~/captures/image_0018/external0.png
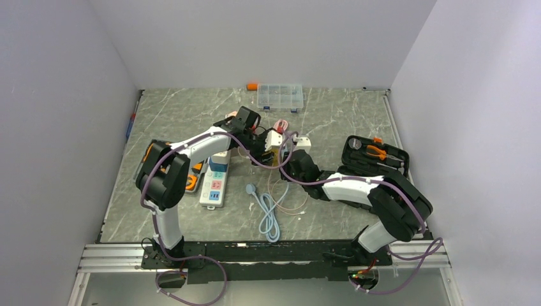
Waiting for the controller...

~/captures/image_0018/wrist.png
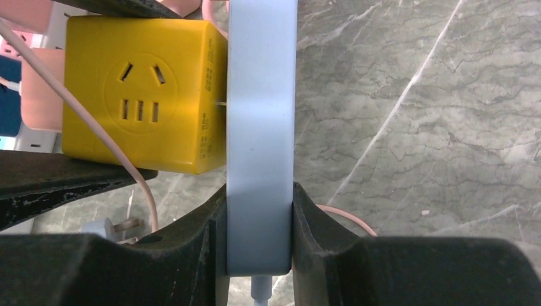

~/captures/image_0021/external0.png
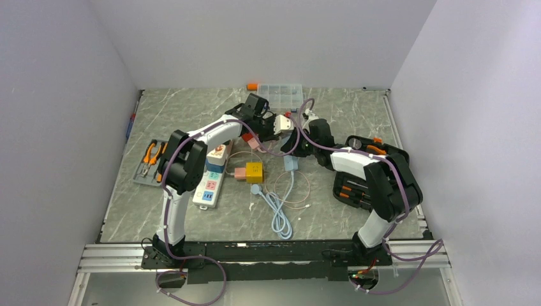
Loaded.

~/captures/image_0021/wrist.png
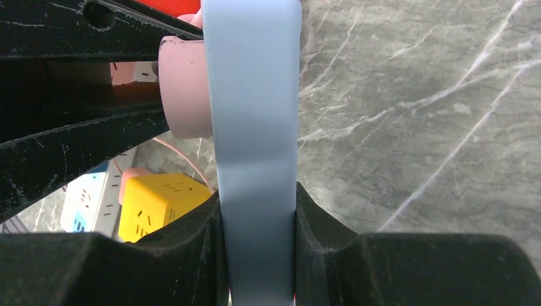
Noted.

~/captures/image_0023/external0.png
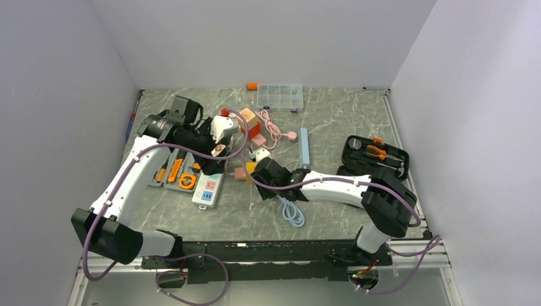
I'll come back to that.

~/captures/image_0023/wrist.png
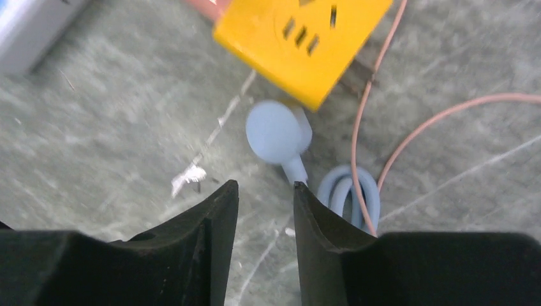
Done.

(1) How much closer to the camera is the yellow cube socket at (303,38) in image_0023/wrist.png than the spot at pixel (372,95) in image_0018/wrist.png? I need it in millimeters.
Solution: 58 mm
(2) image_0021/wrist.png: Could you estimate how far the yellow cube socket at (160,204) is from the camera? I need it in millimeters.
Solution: 213 mm
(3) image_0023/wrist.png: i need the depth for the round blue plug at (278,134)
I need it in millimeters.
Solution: 151 mm
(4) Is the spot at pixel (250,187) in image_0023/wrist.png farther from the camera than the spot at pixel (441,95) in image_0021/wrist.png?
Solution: Yes
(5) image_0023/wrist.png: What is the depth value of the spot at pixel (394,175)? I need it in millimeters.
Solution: 187 mm
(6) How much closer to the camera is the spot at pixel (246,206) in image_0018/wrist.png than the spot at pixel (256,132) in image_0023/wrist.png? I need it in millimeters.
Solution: 45 mm
